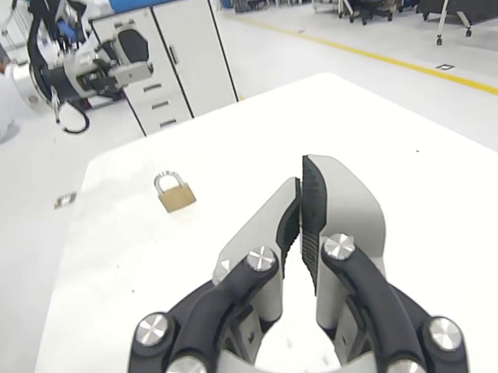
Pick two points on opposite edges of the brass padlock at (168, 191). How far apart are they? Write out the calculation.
Physical size ≈ 4.5 cm
Opposite edges: (159, 196), (186, 183)
Apparent size = √((186 − 159)² + (196 − 183)²) = 30 px
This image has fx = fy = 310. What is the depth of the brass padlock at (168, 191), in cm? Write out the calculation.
Distance from the camera = focal length × physical size / apparent size = 310 × 4.5 / 30 = 46.5 cm
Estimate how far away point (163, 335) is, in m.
0.07
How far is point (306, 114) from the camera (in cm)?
58.8
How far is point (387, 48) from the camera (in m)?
2.90
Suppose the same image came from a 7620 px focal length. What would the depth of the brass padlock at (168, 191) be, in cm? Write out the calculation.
Distance from the camera = focal length × physical size / apparent size = 7620 × 4.5 / 30 = 1143.0 cm
